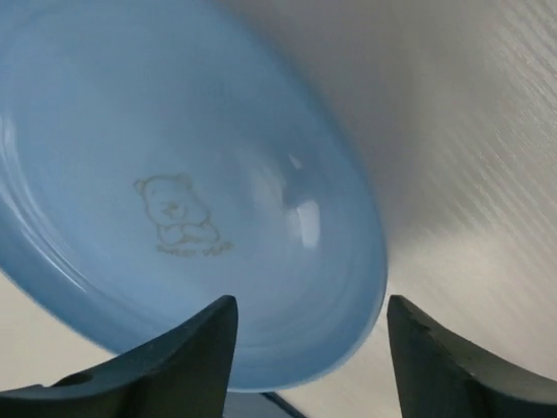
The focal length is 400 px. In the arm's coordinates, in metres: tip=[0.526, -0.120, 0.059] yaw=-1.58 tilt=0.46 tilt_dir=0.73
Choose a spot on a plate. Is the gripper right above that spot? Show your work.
Plate: at (176, 175)
Going straight down, the gripper lands at: (336, 255)
Offset right in the image ≈ -0.074 m
Offset up in the image ≈ 0.029 m
Image right, in the arm's axes = (cos(yaw), sin(yaw)) = (cos(-1.58), sin(-1.58)) = (-0.009, -1.000)
Image up, in the arm's axes = (-sin(yaw), cos(yaw)) = (1.000, -0.009)
Move = offset right * image right + offset up * image up = -0.074 * (-0.009, -1.000) + 0.029 * (1.000, -0.009) = (0.030, 0.074) m
New position = tip + move = (0.526, -0.120) + (0.030, 0.074) = (0.556, -0.046) m
Length of the move = sqrt(0.030^2 + 0.074^2) = 0.080 m
Lined up (within 0.02 m)? 0.080 >= 0.02, so no
